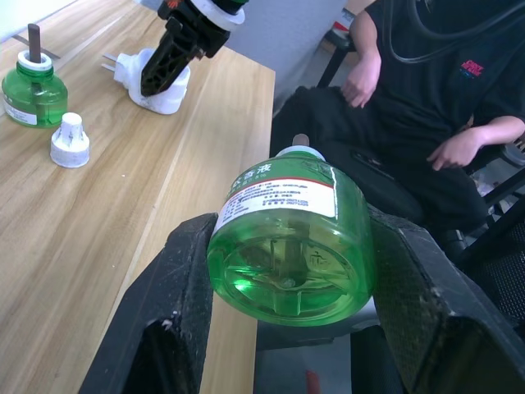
**Picture a shutter sliding down over the image from the top. Which gets covered first: the green translucent plastic liquid bottle near (290, 254) or the small white cap near (70, 141)?**
The small white cap.

**If a scanner moves across this frame right to left, which of the green translucent plastic liquid bottle near (290, 254) or the small white cap near (70, 141) gets scanned earlier?**
The green translucent plastic liquid bottle.

**If both were identical tools, which would look smaller to this wrist camera, the green translucent plastic liquid bottle near (290, 254) or the small white cap near (70, 141)?**
The small white cap.

**When the green translucent plastic liquid bottle near (290, 254) is pulled away from the small white cap near (70, 141), which side of the green translucent plastic liquid bottle near (290, 254) goes first, left or right?**
Right.

**Adding atmospheric haze in post, where far objects fade toward gray, which of the green translucent plastic liquid bottle near (290, 254) or the small white cap near (70, 141) would keep more of its original color?**
The green translucent plastic liquid bottle.

